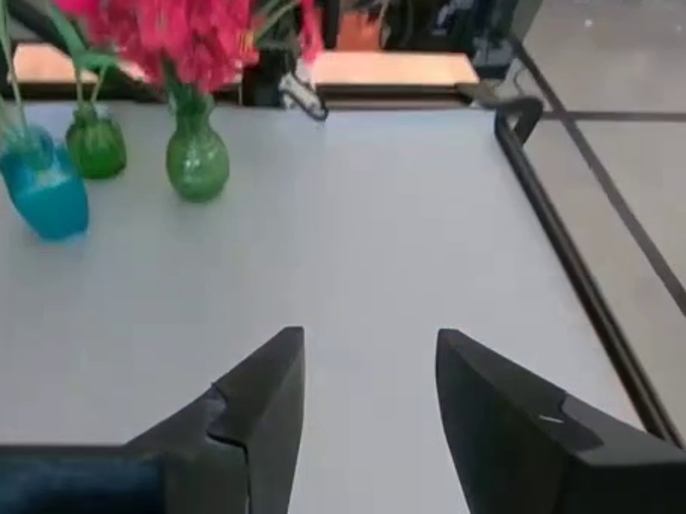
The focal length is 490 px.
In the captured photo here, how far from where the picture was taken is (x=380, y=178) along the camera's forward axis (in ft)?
2.221

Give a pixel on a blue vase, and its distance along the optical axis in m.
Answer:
[47, 193], 0.475 m

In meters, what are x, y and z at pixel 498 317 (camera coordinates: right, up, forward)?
(0.181, -0.071, 0.574)

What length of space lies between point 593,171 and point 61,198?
7.145ft

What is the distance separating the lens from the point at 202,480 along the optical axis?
42 millimetres

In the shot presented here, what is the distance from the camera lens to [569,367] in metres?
0.550

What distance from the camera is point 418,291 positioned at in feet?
1.895

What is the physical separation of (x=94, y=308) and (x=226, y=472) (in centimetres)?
51.7

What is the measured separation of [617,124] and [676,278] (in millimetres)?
895

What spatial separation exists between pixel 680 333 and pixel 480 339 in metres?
1.546

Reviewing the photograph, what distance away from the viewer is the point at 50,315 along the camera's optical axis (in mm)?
487

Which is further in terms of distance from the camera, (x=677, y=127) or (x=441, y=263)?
(x=677, y=127)

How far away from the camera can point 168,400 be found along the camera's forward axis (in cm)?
45.9

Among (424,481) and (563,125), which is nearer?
(424,481)

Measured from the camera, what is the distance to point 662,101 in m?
2.532

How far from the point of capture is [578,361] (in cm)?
55.6

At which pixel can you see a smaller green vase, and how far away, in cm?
(95, 142), 56.9 cm

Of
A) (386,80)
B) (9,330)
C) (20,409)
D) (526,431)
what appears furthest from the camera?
(386,80)

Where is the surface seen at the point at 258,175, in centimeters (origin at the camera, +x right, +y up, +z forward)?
(-11.3, 10.8, 64.4)
